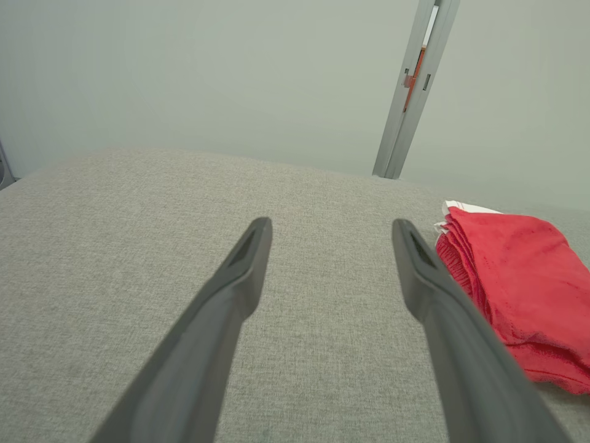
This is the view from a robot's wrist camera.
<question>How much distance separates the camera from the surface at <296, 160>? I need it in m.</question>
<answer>0.765</answer>
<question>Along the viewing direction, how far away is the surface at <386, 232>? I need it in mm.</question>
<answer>317</answer>
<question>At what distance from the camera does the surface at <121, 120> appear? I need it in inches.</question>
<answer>29.4</answer>
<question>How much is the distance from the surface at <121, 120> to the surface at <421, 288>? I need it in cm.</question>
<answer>84.9</answer>
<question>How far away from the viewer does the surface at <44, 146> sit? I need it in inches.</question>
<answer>31.7</answer>
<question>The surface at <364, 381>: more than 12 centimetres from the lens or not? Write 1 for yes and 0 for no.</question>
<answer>1</answer>
